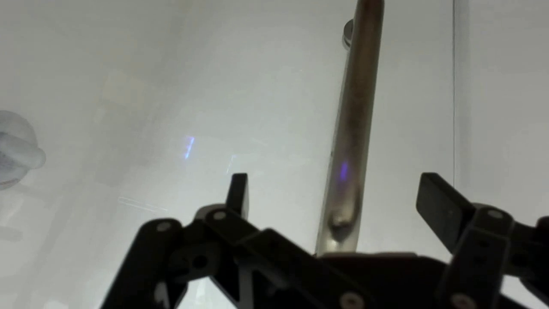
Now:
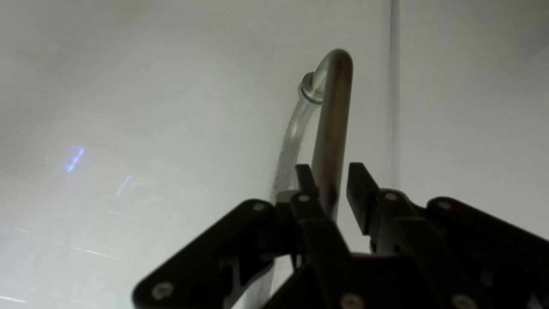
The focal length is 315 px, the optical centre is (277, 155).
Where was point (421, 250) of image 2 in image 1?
on the gripper
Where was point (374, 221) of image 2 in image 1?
on the gripper
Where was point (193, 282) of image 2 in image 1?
on the gripper
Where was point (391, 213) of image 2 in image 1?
on the gripper
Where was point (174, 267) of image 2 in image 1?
on the gripper
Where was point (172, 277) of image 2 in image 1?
on the gripper
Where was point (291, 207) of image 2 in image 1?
on the gripper
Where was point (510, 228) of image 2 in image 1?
on the gripper
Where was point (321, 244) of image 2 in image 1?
on the gripper
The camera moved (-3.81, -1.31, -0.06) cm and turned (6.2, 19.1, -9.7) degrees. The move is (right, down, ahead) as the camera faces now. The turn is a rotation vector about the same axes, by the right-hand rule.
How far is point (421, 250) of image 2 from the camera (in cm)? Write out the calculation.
In image 1: it moves with the camera, so can't triangulate
Depth by eye ≈ 9.0 cm
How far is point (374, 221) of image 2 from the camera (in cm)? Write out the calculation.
In image 1: it moves with the camera, so can't triangulate
Depth by eye ≈ 13.5 cm
